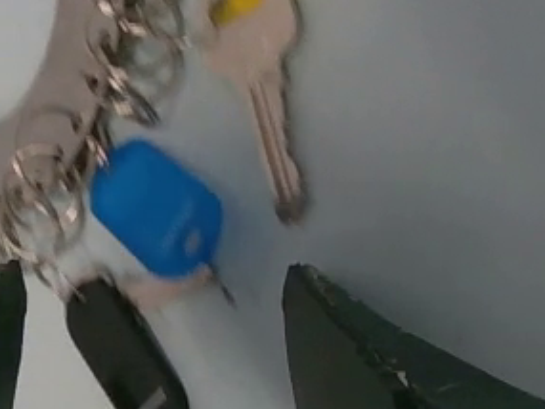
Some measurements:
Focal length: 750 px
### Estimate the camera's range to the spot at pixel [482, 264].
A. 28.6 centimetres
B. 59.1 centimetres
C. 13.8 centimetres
C

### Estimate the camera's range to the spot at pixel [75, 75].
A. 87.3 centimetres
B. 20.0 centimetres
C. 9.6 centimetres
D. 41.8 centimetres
B

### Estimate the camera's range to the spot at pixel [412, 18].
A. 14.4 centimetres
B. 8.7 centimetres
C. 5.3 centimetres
A

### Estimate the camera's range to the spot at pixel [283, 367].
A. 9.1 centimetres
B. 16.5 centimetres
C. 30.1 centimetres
B

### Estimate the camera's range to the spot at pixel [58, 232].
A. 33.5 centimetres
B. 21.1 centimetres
B

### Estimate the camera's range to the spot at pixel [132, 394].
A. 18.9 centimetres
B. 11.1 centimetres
A

